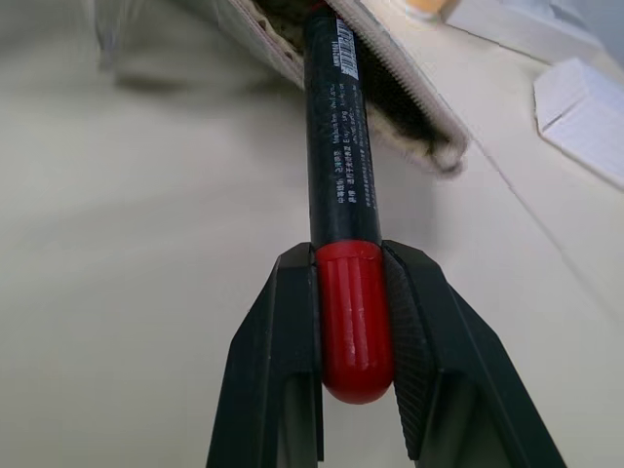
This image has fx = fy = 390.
Comparing pixel (395, 312) with pixel (519, 130), the nearer to the camera is pixel (395, 312).
Seen from the camera, pixel (359, 398) lies at a depth of 7 cm.
For pixel (106, 100) versus pixel (384, 325), closer to the camera is pixel (384, 325).
Pixel (519, 130) and pixel (395, 312) are 29 cm apart.
From the camera's viewpoint, the closer of pixel (247, 327) and pixel (594, 89) is pixel (247, 327).
A string stretched from pixel (384, 325) to pixel (594, 89) would measure 33 cm.
